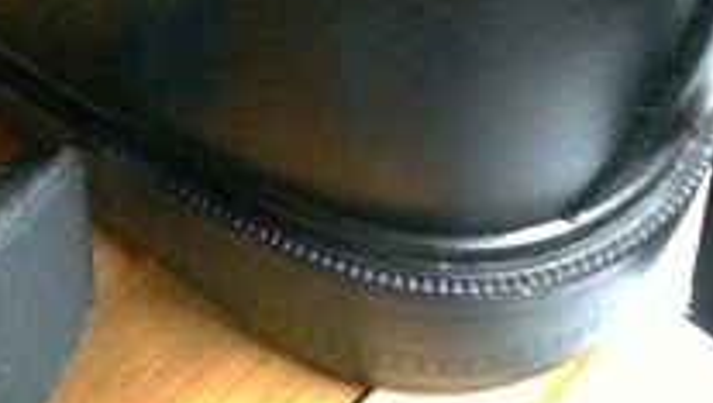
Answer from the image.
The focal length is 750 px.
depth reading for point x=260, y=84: 3.1 in
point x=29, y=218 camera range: 3.0 in
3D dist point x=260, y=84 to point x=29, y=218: 1.1 in
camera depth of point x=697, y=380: 4.8 in
